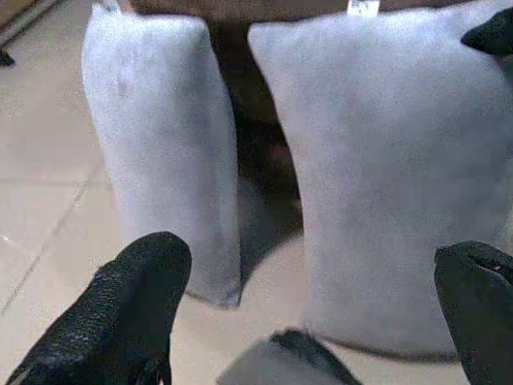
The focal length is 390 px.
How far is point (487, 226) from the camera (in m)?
0.363
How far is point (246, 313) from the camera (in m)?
0.601
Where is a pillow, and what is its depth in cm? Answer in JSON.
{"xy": [154, 86], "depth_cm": 41.7}
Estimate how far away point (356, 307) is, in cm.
46.4
